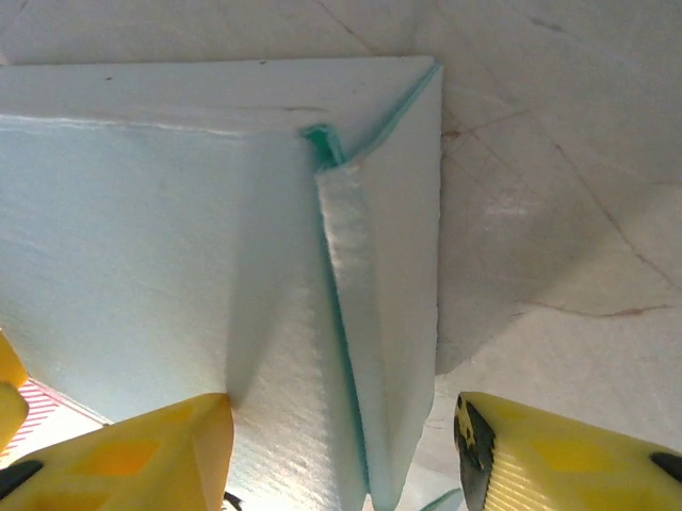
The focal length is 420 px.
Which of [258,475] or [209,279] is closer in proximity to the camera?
[209,279]

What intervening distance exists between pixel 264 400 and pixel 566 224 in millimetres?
71

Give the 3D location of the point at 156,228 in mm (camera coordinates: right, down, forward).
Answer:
(-31, -5, 72)

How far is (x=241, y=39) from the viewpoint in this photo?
0.093 meters

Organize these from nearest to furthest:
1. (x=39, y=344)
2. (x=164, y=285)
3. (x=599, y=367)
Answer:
1. (x=164, y=285)
2. (x=599, y=367)
3. (x=39, y=344)

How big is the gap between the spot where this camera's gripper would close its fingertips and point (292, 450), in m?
0.014

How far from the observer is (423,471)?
0.183 metres

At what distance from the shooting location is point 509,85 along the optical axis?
7.3cm

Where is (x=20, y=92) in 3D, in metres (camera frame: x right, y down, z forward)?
(-0.071, -0.037, 0.094)

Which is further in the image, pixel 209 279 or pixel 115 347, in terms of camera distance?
pixel 115 347

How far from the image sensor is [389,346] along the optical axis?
0.241 ft

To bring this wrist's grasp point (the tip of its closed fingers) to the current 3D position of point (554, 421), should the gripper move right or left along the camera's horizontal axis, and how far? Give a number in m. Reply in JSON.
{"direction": "right", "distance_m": 0.038}

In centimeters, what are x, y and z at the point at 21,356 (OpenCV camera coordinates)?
(-12.4, 3.9, 16.3)

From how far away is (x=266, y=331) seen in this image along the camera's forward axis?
0.239ft

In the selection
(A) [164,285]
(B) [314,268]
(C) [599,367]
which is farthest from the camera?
(C) [599,367]

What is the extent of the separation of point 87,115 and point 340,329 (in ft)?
0.177

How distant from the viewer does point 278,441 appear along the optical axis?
0.309 feet

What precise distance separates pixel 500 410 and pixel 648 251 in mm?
41

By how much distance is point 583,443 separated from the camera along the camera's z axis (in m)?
0.069

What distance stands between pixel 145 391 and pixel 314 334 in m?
0.077

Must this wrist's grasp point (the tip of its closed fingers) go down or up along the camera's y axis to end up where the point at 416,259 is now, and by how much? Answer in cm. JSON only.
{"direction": "up", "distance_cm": 3.5}

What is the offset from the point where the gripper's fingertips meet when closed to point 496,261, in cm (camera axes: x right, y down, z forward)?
(3.6, -3.4, 0.4)

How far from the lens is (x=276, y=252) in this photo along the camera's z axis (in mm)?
61

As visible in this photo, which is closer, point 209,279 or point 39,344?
point 209,279

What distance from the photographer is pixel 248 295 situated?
7.0 centimetres

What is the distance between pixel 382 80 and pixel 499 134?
0.027 metres

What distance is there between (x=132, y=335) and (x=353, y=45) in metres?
0.083
